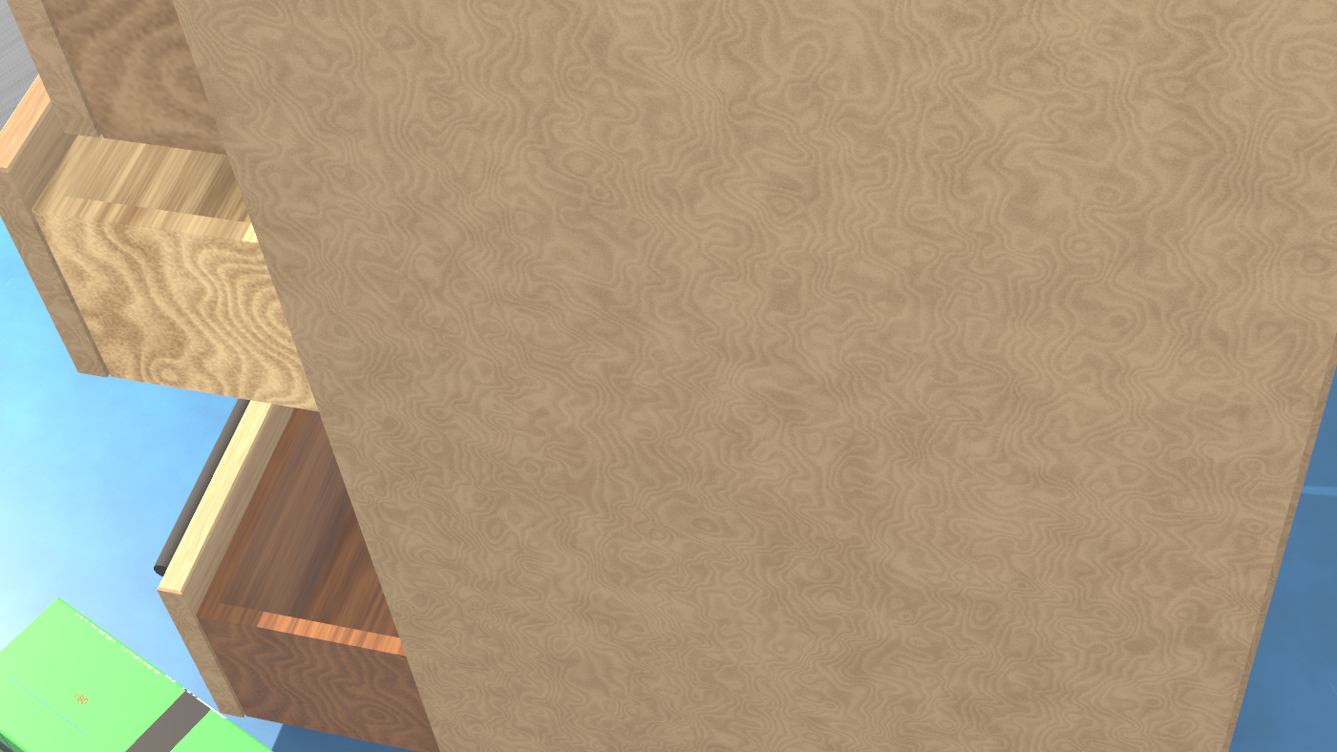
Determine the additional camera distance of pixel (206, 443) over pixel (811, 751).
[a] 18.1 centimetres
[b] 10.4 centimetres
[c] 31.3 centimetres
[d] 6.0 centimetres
c
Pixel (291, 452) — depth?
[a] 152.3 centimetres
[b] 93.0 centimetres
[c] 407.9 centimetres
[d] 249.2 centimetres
b
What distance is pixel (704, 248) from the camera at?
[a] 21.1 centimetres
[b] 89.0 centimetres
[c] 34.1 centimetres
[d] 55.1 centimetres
d
